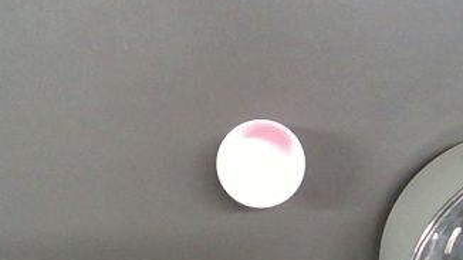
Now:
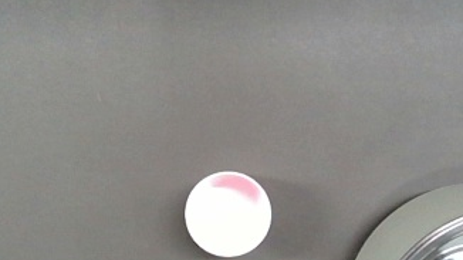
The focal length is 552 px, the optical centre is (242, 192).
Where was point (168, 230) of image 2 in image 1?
[200, 183]
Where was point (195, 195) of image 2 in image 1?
[225, 146]
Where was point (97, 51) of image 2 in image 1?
out of view
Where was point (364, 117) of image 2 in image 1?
[402, 62]
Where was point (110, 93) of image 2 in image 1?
[137, 41]
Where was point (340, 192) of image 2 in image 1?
[375, 141]
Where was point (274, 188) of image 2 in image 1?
[308, 137]
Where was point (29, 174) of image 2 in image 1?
[58, 126]
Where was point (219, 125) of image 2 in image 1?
[250, 73]
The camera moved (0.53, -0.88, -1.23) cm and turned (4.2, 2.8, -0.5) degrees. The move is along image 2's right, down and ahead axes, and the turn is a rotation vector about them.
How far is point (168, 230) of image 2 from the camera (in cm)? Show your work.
In image 1: (200, 183)
Lens distortion: small
Without the rotation = (200, 183) rotated by (-4.2, -2.8, 0.5) degrees = (173, 223)
Disparity in y = 223 − 230 = -7 px, too small to triangulate
Depth ≈ 57.7 cm
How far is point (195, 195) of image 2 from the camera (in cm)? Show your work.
In image 1: (225, 146)
Lens distortion: small
Without the rotation = (225, 146) rotated by (-4.2, -2.8, 0.5) degrees = (198, 186)
Disparity in y = 186 − 195 = -9 px, too small to triangulate
Depth ≈ 51.9 cm
